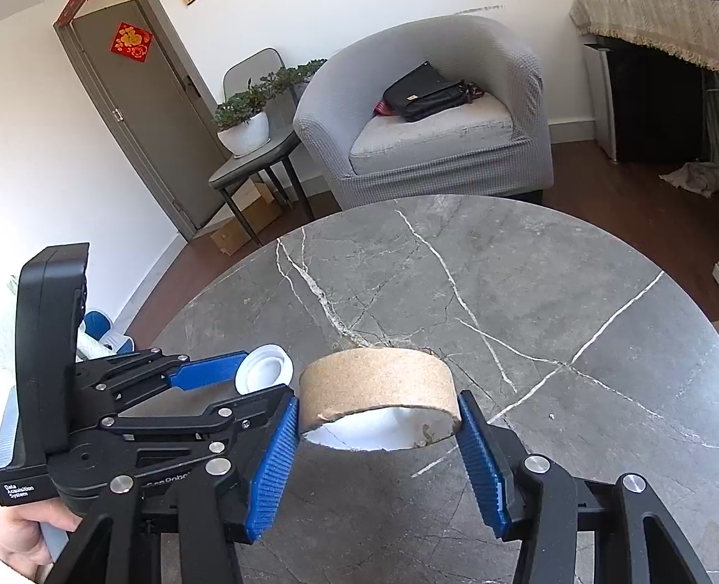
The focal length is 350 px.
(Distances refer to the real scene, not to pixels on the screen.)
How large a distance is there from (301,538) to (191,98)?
2.983 m

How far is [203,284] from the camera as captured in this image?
1.667 meters

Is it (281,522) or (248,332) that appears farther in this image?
(248,332)

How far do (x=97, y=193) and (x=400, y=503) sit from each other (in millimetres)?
2373

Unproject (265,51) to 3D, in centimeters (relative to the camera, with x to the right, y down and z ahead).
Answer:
(-43.6, -109.0, 125.0)

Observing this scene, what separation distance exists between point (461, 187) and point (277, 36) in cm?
111.5

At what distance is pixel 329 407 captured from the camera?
0.329 ft

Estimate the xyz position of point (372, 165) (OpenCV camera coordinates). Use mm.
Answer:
(34, -367, 958)

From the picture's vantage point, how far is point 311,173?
1733mm

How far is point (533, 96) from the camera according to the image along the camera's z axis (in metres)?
0.697

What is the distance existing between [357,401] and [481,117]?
3.130ft

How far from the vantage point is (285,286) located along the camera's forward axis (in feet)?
0.956

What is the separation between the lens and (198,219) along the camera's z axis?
2363 mm

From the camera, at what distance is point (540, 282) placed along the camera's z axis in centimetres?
18.5

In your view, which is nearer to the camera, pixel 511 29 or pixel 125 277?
pixel 511 29

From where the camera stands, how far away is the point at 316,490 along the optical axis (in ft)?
0.496

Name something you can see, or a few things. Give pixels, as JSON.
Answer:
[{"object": "rough matt cardboard ring", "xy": [377, 383]}]

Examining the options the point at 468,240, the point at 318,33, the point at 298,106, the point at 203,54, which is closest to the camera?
the point at 468,240
